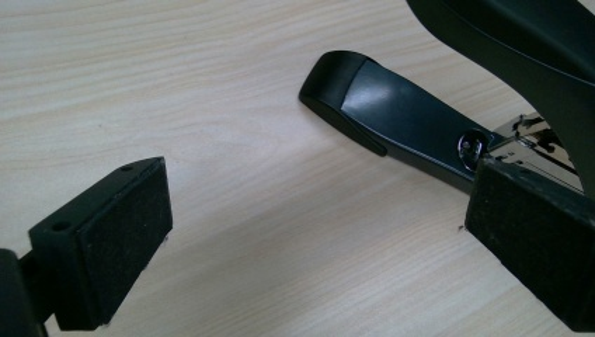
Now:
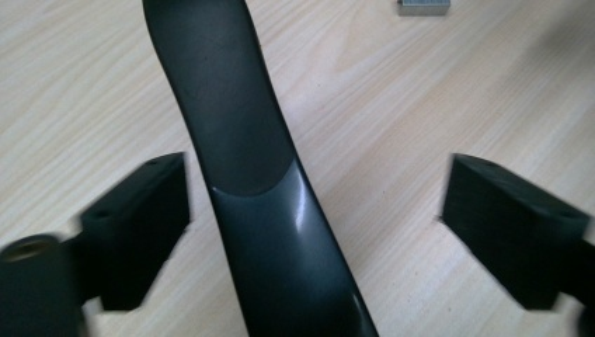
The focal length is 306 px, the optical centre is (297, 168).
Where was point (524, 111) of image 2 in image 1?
out of view
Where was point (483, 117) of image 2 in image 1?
out of view
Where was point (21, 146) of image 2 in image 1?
out of view
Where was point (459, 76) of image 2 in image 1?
out of view
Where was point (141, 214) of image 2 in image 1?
on the gripper
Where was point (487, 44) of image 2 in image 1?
out of view
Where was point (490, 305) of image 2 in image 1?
out of view
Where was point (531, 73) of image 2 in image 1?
out of view
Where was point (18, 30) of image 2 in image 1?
out of view
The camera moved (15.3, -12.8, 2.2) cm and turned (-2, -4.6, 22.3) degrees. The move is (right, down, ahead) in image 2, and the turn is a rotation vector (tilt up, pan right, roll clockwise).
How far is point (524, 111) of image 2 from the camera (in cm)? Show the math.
Same point in image 1: out of view, so can't triangulate
Depth ≈ 19.6 cm
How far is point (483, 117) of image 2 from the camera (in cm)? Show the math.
Same point in image 1: out of view, so can't triangulate
Depth ≈ 19.5 cm
